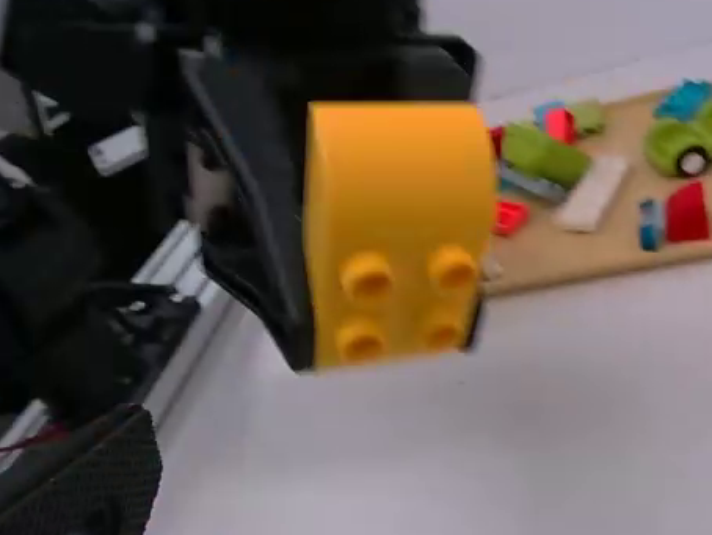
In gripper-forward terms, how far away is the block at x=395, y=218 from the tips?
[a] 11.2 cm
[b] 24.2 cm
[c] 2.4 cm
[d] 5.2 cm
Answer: c
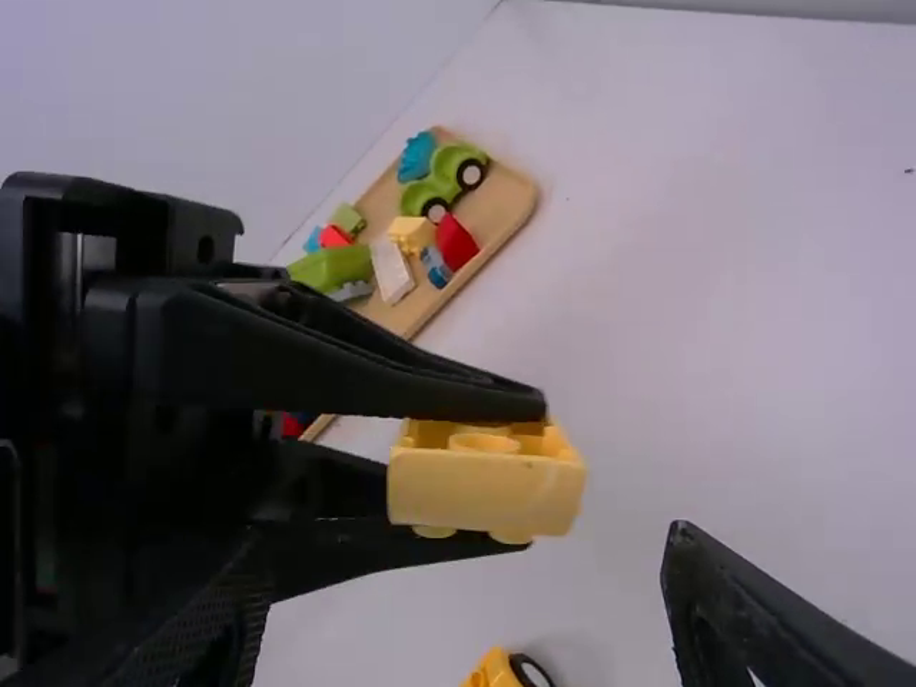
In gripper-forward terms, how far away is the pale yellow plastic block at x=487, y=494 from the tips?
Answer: 0.7 cm
